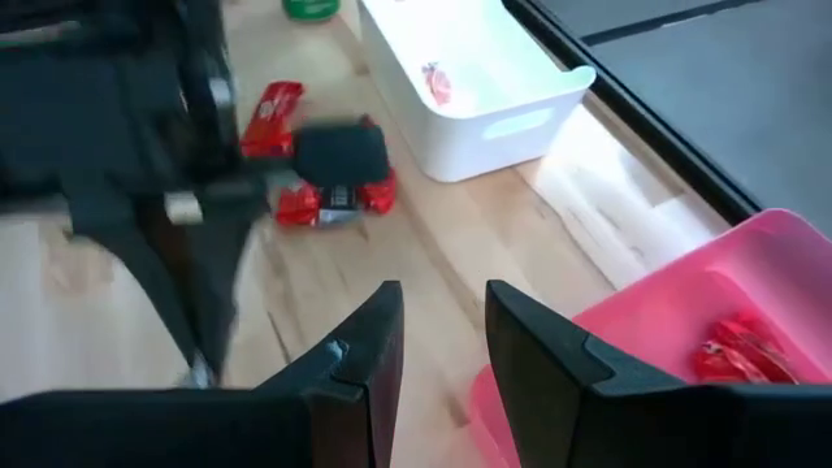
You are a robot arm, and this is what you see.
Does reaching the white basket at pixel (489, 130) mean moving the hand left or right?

right

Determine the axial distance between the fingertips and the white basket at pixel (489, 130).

roughly 21.2 centimeters

